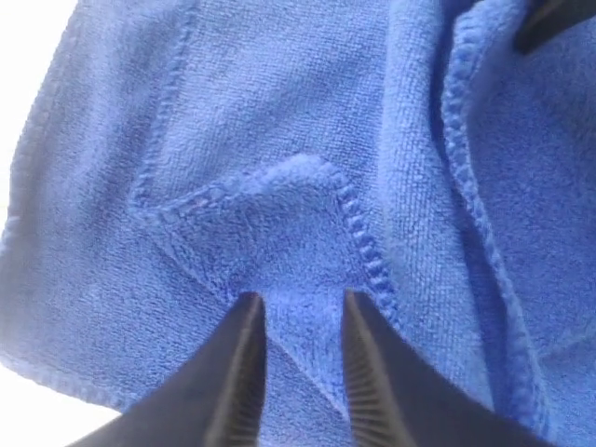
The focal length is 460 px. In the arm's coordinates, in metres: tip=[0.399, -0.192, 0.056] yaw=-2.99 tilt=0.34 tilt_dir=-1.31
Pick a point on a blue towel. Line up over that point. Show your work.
Blue towel: at (292, 151)
Going straight down, the gripper lands at: (303, 311)
Gap right in the image ≈ -0.004 m
Gap up in the image ≈ 0.046 m
Image right, in the arm's axes = (cos(yaw), sin(yaw)) = (cos(-2.99), sin(-2.99)) = (-0.989, -0.151)
Image up, in the arm's axes = (-sin(yaw), cos(yaw)) = (0.151, -0.989)
Move = gap right * image right + gap up * image up = -0.004 * (-0.989, -0.151) + 0.046 * (0.151, -0.989) = (0.011, -0.045) m
New position = tip + move = (0.399, -0.192) + (0.011, -0.045) = (0.410, -0.237) m
Distance to move = sqrt(0.011^2 + (-0.045)^2) = 0.046 m
Lined up already (within 0.02 m)? 0.046 >= 0.02, so no
